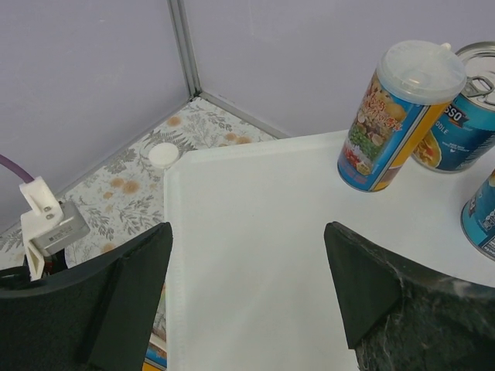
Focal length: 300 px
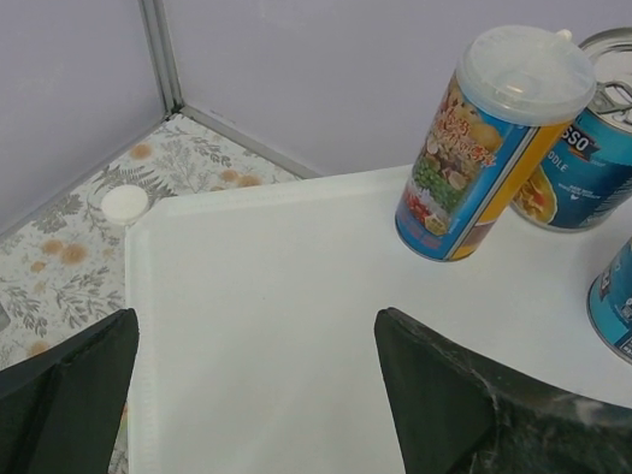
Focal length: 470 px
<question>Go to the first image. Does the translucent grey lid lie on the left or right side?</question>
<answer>right</answer>
